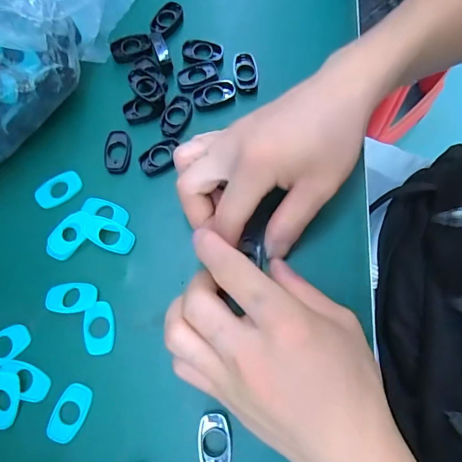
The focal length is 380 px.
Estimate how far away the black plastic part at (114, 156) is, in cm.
27.9
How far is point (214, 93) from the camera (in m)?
0.286
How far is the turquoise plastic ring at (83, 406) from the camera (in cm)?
23.1
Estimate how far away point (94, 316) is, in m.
0.243
